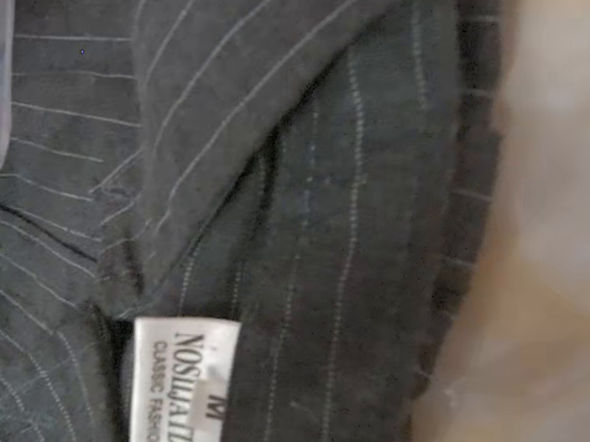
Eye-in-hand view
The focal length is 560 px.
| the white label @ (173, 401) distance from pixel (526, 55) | 10.1 cm |
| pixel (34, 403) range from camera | 17.7 cm |
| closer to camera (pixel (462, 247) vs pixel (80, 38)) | Pixel (462, 247) |
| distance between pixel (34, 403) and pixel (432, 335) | 13.5 cm |
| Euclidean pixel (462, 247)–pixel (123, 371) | 9.6 cm |
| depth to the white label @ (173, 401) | 13.2 cm |
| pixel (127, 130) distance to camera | 16.5 cm |
